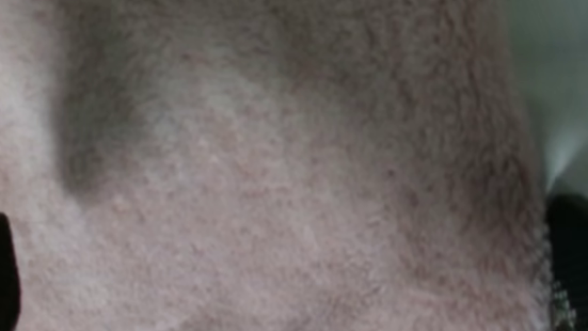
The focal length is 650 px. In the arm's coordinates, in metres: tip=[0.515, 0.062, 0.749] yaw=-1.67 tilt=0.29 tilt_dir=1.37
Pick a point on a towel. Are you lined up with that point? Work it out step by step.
Towel: pixel (212, 58)
Where the gripper would land: (271, 251)
Error right in the image ≈ -0.011 m
Error up in the image ≈ 0.038 m
Image right, in the arm's axes = (cos(yaw), sin(yaw)) = (cos(-1.67), sin(-1.67)) = (-0.099, -0.995)
Image up, in the arm's axes = (-sin(yaw), cos(yaw)) = (0.995, -0.099)
Move = error right × image right + error up × image up = -0.011 × (-0.099, -0.995) + 0.038 × (0.995, -0.099) = (0.039, 0.007) m
Target = tip + move = (0.515, 0.062) + (0.039, 0.007) = (0.554, 0.069) m
Distance to move = √(0.039² + 0.007²) = 0.040 m
Lined up (within 0.02 m)? 0.040 ≥ 0.02, so no
